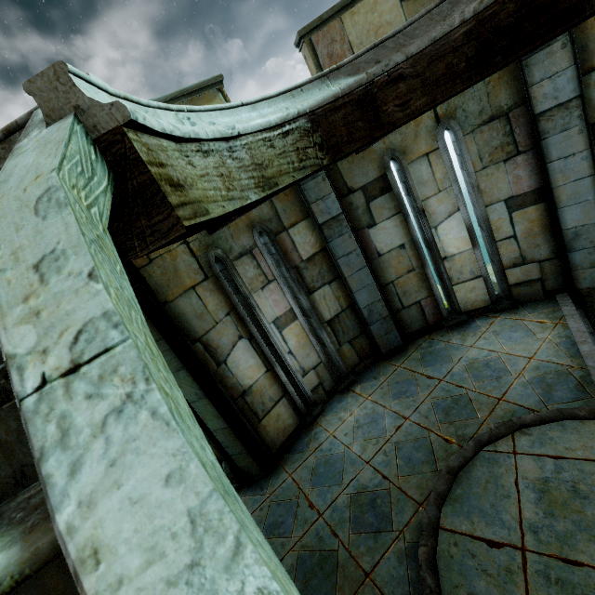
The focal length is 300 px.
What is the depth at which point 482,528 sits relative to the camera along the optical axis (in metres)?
3.07

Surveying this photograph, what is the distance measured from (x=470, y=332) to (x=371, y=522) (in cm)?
383

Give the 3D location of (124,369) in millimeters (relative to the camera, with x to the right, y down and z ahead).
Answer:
(-391, 162, 671)

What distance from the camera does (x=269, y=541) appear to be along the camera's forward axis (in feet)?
13.3

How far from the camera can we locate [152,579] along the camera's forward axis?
527mm

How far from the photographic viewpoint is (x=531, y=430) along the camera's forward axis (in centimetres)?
366

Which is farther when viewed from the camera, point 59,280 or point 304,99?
point 304,99

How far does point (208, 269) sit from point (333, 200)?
8.08ft

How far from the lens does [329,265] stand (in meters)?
5.66

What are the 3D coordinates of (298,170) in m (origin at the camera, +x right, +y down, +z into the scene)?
(0.01, -1.00, 2.35)

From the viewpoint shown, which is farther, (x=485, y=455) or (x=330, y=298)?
(x=330, y=298)

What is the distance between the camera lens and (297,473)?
4809 mm

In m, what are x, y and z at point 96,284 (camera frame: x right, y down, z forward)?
(-0.50, -0.03, 0.74)

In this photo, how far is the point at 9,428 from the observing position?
2.49ft

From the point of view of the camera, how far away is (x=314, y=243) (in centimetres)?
550

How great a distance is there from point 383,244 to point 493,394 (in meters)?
3.04

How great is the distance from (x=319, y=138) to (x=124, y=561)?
8.70 feet

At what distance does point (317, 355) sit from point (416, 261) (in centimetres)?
267

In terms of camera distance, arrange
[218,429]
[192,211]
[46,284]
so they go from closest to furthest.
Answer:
[46,284] → [192,211] → [218,429]

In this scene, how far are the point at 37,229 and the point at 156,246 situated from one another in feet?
1.39

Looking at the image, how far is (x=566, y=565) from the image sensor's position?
2.57 meters

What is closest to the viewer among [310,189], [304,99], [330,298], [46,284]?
[46,284]

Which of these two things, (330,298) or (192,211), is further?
(330,298)
